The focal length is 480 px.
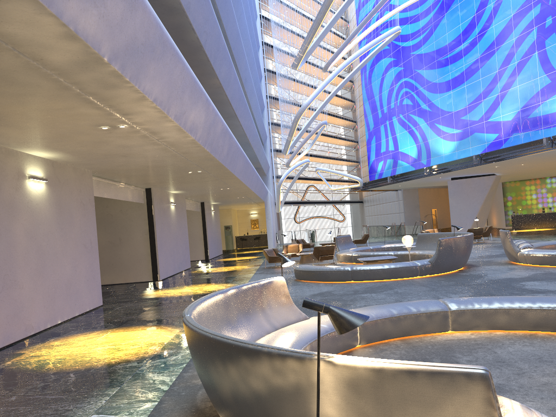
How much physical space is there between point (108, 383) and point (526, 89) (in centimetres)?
2623

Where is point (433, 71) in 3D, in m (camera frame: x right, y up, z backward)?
(10.61, 10.43, -32.82)

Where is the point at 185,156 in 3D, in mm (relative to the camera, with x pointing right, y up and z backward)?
(-2160, 1603, -11293)

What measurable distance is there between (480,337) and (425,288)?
453 cm

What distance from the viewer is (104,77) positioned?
17.5ft

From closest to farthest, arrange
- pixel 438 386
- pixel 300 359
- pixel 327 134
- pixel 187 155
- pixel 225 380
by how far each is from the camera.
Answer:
1. pixel 438 386
2. pixel 300 359
3. pixel 225 380
4. pixel 187 155
5. pixel 327 134

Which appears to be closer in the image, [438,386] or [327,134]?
[438,386]

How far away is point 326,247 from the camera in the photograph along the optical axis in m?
18.2

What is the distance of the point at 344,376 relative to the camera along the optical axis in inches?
91.3

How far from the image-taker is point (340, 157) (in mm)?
57654

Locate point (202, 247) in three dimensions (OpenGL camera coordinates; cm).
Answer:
(-446, -136, -2851)

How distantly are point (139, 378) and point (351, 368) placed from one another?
4095mm

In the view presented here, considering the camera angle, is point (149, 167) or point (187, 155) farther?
point (149, 167)

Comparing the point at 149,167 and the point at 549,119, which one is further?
the point at 549,119

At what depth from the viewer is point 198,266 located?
23691 millimetres

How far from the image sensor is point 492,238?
88.9 feet

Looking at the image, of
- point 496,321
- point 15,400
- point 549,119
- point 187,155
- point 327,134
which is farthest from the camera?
point 327,134

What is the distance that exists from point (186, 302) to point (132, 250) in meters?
6.86

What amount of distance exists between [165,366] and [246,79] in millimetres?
19289

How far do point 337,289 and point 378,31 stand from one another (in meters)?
33.5

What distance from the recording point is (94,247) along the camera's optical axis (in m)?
12.1

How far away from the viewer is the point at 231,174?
51.5 ft

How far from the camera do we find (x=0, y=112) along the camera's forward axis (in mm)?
6377
